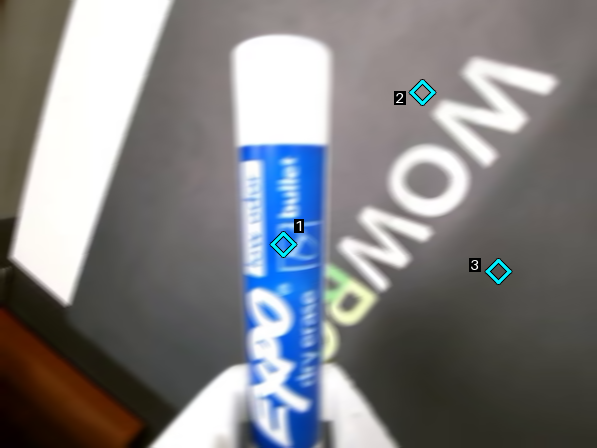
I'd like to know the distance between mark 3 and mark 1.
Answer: 6.4 in
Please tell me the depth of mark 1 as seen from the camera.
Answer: 2.9 in
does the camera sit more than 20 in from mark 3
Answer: no
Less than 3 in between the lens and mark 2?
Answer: no
